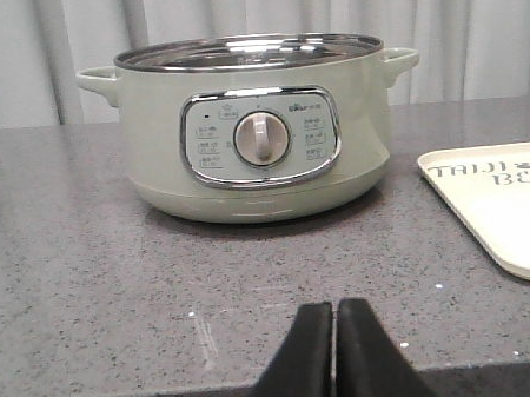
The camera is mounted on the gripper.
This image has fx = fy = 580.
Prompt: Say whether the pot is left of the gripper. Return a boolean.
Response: True

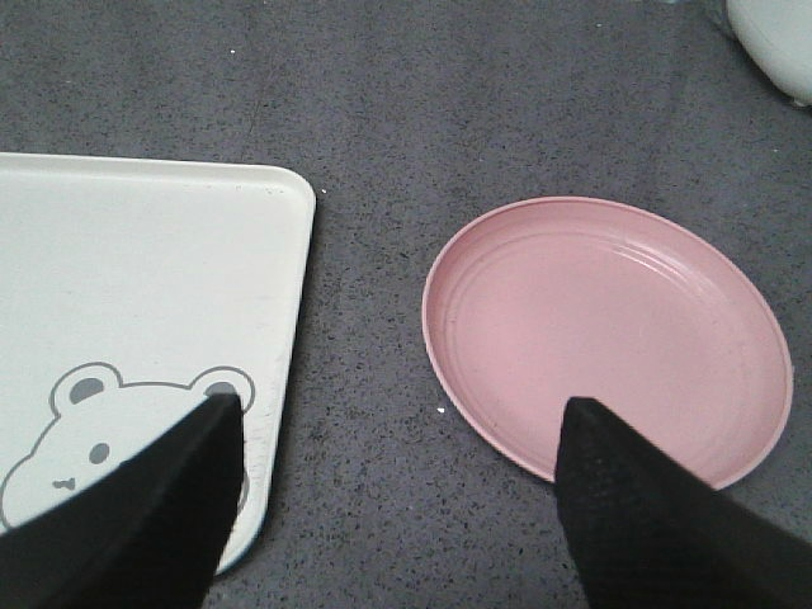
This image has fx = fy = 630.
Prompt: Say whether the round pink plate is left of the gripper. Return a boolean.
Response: False

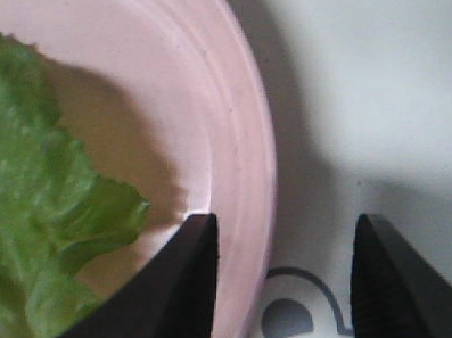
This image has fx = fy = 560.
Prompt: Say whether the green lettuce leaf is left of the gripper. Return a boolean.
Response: True

